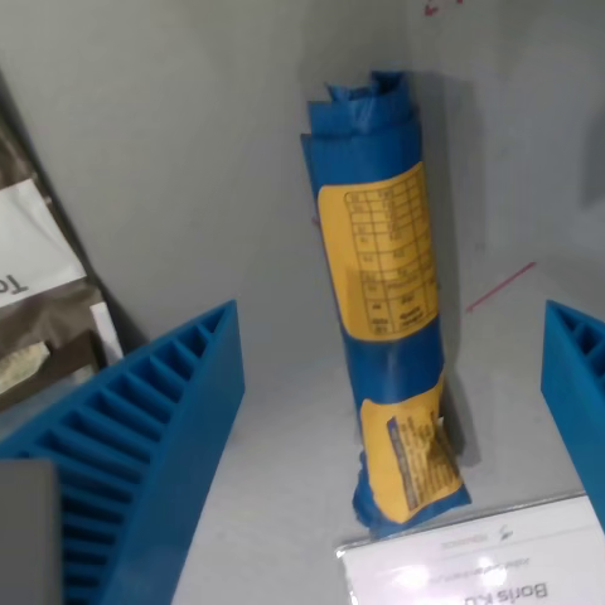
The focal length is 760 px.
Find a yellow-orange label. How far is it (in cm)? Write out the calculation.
Position in the image: (376, 227)
Endpoints: (369, 184), (395, 338)
Size in pixels = sqrt((395 - 369)**2 + (338 - 184)**2) = 156 px
Real size ~ 4.8 cm
Depth = focal length * real size / size in pixels = 760 * 4.8 / 156 = 23.4 cm
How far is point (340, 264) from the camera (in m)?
0.227
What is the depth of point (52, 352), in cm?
26.2
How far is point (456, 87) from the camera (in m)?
0.235
